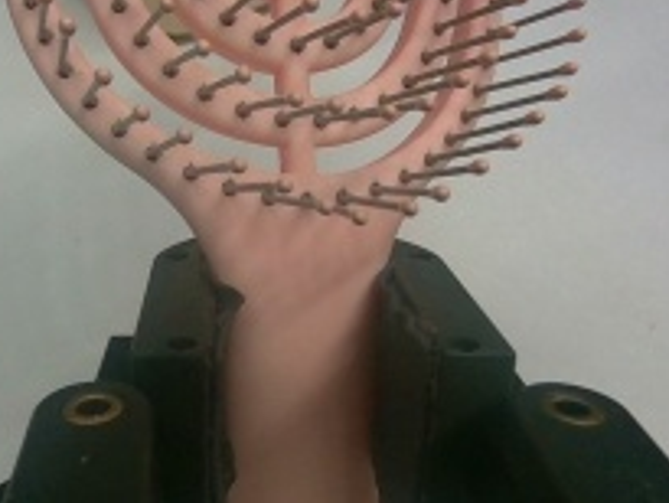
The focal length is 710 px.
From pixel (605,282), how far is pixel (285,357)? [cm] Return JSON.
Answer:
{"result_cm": 18}
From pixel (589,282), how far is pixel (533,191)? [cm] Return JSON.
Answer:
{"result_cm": 4}
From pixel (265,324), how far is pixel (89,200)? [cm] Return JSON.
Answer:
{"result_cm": 16}
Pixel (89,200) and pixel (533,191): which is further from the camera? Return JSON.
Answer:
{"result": "pixel (533,191)"}
